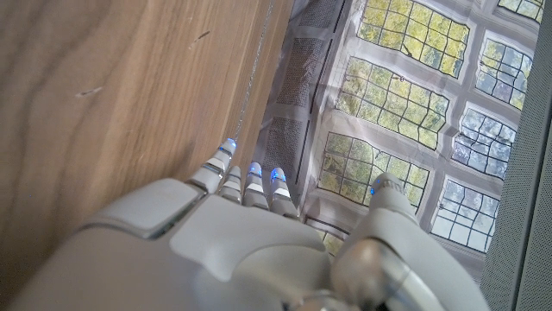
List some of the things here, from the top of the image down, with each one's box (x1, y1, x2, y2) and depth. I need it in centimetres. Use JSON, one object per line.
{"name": "gray perforated panel", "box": [277, 38, 324, 107], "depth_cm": 59.3}
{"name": "gray perforated panel", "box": [262, 117, 304, 178], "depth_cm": 59.1}

